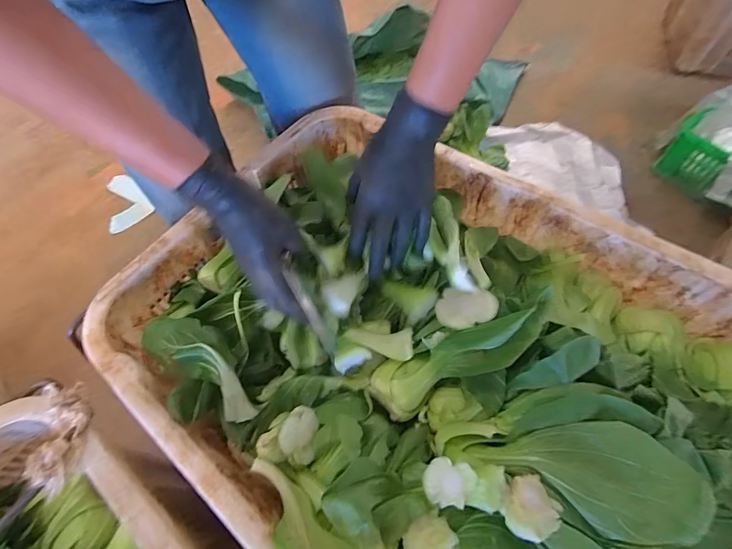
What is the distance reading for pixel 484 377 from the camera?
0.389 meters

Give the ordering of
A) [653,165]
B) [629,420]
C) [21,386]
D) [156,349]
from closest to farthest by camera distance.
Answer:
[629,420] < [156,349] < [21,386] < [653,165]

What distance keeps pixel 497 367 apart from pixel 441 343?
56 millimetres

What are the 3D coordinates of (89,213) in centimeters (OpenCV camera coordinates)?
(-98.9, -21.6, 130.2)

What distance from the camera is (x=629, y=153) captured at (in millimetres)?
1259

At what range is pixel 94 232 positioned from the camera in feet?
4.234

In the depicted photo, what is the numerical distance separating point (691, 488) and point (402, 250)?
0.303 meters

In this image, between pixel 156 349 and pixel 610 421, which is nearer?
pixel 610 421

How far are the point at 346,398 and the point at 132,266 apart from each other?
0.297 meters

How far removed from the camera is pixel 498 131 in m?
1.260

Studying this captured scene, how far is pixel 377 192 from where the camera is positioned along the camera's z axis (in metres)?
0.396

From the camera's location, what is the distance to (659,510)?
31.0 centimetres

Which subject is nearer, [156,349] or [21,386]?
[156,349]

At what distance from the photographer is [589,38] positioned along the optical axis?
4.852 feet

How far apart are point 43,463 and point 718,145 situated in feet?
4.977

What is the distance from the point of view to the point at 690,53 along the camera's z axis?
1404 millimetres

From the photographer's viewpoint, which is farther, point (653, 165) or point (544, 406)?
point (653, 165)

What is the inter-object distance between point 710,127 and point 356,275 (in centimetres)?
126.5

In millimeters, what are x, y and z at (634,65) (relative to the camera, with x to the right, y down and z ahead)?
(956, -752, 1428)

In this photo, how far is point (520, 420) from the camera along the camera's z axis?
1.200 ft

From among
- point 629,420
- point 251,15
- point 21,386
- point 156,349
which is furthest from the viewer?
point 21,386

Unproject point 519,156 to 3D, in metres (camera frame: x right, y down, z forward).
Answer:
(0.482, -0.376, 1.246)

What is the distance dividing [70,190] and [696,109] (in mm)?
2013
